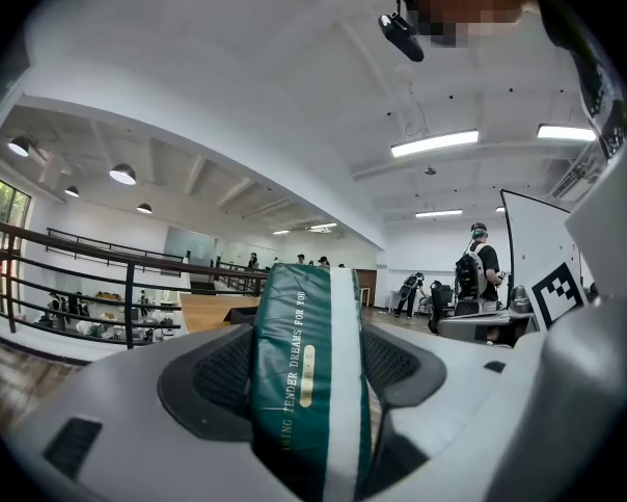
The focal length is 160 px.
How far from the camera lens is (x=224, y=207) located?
611.9 cm

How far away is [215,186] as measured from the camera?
15.750ft

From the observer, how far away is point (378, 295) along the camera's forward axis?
5297mm

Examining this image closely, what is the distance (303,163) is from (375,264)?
453.2 centimetres

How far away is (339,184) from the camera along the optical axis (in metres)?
3.118

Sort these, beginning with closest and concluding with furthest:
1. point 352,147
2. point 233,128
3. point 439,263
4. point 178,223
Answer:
point 233,128
point 352,147
point 439,263
point 178,223

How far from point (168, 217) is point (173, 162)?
2.332 m

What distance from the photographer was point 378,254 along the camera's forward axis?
546.7cm

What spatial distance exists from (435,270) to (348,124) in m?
4.713

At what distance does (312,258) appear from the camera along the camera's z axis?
6611 mm

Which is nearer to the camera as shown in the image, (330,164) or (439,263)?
(330,164)

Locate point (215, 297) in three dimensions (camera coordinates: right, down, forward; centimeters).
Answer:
(-80.4, 39.0, 112.7)

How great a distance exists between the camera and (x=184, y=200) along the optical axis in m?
4.933

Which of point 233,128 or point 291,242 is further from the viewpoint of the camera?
point 291,242

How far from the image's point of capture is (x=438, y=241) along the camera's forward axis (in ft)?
14.078

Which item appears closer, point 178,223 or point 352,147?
point 352,147

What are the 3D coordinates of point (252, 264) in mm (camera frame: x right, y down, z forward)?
(-2248, 506, 5537)

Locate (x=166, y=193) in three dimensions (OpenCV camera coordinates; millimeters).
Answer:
(-5614, -2200, 4392)

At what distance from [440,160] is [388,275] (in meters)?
3.873

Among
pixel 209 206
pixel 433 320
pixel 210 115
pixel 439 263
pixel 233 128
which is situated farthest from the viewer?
pixel 209 206

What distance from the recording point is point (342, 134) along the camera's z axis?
2557mm

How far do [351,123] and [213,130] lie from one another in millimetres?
2258

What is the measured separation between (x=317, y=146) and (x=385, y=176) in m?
1.907
